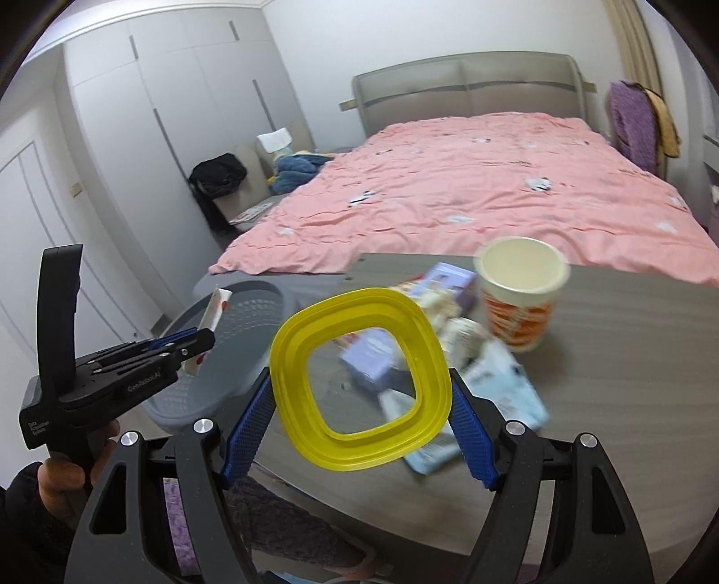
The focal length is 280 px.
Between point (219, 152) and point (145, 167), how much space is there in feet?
2.017

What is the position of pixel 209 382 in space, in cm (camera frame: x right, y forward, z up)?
(-27.1, 42.8, -14.7)

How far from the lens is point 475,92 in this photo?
4.913 ft

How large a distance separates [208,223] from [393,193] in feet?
4.669

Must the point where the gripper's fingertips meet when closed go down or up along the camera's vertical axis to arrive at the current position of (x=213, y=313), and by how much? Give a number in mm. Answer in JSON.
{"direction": "up", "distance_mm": 24}

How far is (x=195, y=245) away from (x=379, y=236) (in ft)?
4.937

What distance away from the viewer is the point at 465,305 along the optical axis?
26.7 cm

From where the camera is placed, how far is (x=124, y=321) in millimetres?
1550

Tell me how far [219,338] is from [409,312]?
43.7cm

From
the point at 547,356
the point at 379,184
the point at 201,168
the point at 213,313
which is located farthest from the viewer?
the point at 201,168

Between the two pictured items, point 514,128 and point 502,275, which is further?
point 514,128

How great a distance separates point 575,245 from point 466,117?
73.54 inches

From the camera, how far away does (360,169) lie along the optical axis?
47.37 inches

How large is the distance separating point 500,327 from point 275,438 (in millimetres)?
219

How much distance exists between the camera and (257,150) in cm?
181.7

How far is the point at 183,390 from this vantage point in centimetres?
36.9

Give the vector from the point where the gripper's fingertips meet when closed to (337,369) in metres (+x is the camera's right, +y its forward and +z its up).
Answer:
(-0.023, 0.136, -0.031)

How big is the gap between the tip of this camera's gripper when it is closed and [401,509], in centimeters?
11.4

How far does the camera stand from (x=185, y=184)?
143.9 centimetres

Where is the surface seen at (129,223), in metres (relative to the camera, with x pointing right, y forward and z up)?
(-1.346, 1.140, 0.451)

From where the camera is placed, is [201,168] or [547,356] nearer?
[547,356]

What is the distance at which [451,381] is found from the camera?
0.106 meters

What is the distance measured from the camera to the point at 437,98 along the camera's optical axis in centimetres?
164.9

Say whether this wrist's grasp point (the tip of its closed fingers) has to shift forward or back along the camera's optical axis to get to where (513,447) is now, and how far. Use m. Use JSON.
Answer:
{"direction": "back", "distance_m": 0.065}

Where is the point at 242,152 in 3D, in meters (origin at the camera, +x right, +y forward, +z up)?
(-0.815, 1.594, 1.035)

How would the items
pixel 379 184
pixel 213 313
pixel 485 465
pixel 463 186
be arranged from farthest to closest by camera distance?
pixel 379 184, pixel 463 186, pixel 213 313, pixel 485 465

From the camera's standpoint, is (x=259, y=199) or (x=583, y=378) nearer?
(x=583, y=378)
